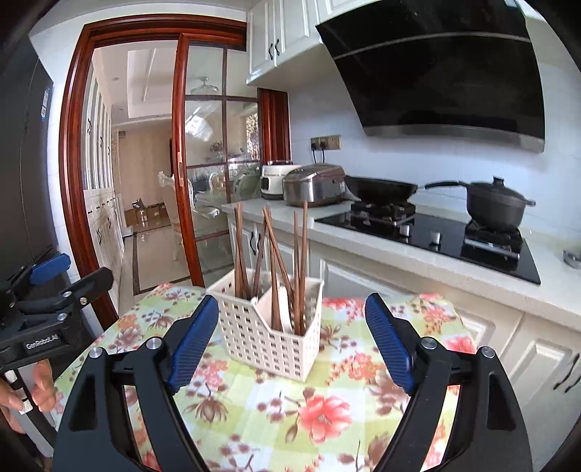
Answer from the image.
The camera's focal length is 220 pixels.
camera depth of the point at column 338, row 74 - 110.1 cm
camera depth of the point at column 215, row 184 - 148.5 cm
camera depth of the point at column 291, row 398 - 27.1 cm
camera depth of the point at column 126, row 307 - 157.5 cm
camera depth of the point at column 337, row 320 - 44.4 cm
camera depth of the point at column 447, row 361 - 6.3 cm
